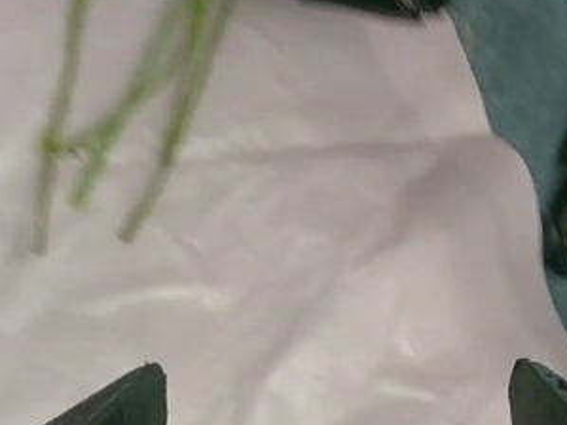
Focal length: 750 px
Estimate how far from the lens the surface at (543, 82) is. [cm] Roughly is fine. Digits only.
70
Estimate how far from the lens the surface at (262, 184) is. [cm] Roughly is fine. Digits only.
51
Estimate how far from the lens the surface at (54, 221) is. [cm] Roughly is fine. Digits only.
44
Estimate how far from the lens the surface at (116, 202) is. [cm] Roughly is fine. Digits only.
46
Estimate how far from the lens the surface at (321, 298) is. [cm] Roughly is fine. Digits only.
50
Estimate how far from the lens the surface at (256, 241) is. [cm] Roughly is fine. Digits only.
49
